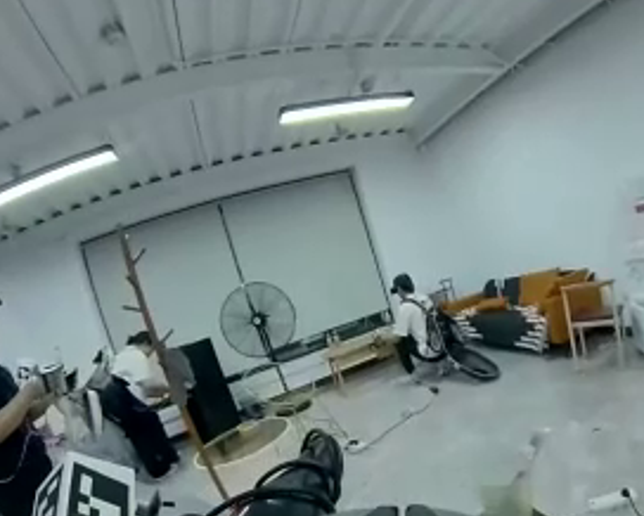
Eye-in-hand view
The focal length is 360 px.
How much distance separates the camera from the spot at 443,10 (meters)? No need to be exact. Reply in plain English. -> 2.4 meters from the camera.
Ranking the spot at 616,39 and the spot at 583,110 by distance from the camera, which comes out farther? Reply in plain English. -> The spot at 583,110 is farther.
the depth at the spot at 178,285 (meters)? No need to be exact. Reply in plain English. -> About 4.3 meters from the camera.
